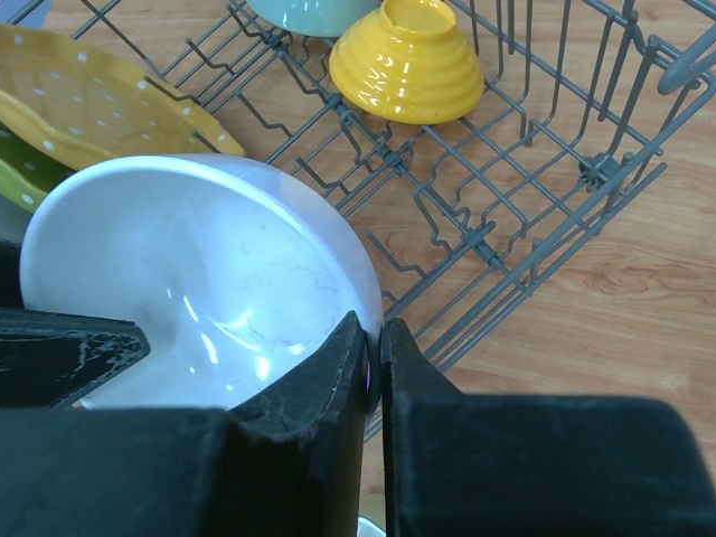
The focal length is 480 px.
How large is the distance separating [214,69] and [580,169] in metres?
0.395

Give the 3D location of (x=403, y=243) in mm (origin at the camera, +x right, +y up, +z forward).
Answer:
(41, 22, 422)

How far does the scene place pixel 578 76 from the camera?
414mm

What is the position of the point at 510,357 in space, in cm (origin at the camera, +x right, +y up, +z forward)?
(12.1, -7.0, 37.2)

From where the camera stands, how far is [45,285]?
0.162 m

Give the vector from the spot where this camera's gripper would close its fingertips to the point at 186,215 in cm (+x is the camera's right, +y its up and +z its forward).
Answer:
(-6.3, 3.5, 1.7)

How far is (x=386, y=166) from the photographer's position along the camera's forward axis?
41.2cm

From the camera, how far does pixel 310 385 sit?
0.293ft

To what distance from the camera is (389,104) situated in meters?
0.346

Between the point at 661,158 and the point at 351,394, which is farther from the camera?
the point at 661,158

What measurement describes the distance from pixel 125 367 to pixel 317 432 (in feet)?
0.417

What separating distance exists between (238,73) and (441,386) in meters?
0.484

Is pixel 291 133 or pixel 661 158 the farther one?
pixel 291 133

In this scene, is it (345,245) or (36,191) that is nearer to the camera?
(345,245)

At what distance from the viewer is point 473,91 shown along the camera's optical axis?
0.364 metres

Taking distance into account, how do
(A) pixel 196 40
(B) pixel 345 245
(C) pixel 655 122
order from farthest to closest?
(A) pixel 196 40
(C) pixel 655 122
(B) pixel 345 245

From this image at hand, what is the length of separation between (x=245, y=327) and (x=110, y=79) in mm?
348

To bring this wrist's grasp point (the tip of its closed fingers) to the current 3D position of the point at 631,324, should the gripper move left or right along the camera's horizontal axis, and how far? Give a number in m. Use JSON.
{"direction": "right", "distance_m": 0.204}

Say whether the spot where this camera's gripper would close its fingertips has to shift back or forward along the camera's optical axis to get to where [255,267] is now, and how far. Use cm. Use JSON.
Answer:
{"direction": "forward", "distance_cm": 2.6}

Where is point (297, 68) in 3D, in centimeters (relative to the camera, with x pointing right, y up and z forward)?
(-5.7, 19.0, 46.1)

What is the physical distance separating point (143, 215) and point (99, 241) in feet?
0.055

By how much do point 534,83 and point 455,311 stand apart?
0.730ft

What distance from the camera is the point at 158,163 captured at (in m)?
0.128

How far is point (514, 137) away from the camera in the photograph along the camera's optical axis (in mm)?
418

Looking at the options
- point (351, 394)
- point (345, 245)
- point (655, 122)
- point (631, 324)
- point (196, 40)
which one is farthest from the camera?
point (196, 40)

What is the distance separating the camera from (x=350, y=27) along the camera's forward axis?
1.228 feet

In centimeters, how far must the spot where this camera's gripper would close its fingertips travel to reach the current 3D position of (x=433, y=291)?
26.2
